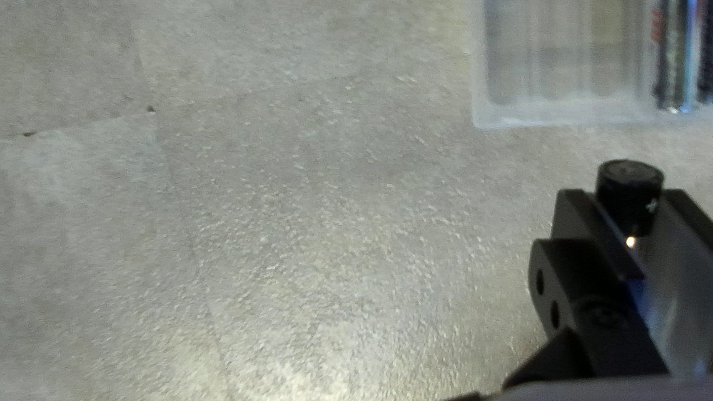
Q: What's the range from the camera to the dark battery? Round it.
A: 0.15 meters
